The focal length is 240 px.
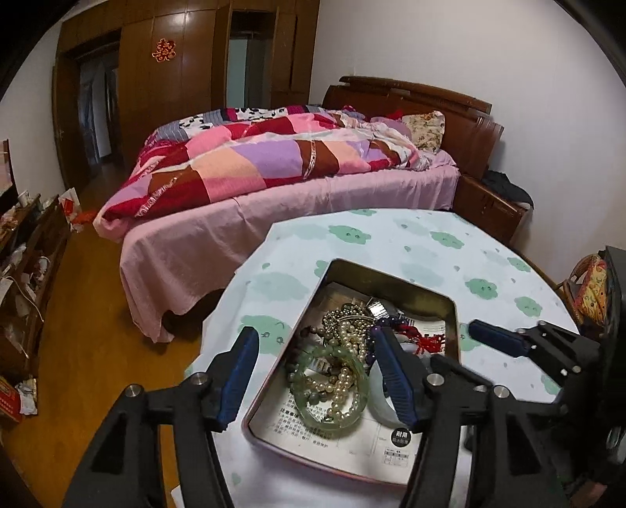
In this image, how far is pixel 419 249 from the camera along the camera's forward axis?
365 mm

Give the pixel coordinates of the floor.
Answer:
(90, 332)

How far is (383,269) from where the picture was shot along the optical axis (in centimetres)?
32.2

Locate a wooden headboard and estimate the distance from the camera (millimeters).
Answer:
(466,135), 1286 millimeters

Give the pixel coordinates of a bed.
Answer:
(297, 203)

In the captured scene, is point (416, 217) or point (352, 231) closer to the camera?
point (352, 231)

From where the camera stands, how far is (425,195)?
1.247m

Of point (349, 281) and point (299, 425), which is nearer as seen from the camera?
point (299, 425)

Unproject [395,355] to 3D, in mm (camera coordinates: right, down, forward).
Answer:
(33, 36, 92)

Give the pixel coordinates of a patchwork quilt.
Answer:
(266,160)

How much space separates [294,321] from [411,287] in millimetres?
129

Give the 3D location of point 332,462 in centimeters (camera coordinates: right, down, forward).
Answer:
(1.3, 14.2, 13.5)

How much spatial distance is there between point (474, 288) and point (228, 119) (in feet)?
6.246

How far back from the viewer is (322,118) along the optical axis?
1220mm

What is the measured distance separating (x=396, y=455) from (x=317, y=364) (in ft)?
0.355

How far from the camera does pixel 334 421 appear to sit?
0.520 feet

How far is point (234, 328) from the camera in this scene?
8.95 inches

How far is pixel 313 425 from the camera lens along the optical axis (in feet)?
0.515

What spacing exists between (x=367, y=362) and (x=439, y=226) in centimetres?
34.2

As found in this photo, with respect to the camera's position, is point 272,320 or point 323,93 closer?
point 272,320

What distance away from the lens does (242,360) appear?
0.301ft
